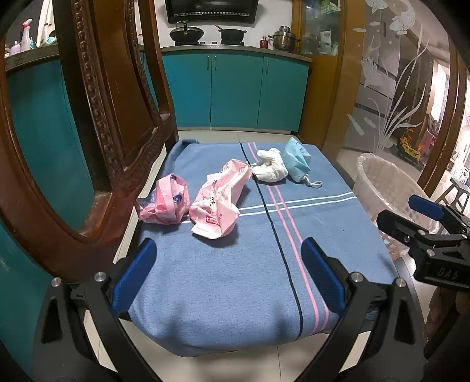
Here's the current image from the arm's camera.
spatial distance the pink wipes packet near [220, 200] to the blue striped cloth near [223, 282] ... 4 inches
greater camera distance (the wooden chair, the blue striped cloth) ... the blue striped cloth
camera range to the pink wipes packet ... 9 inches
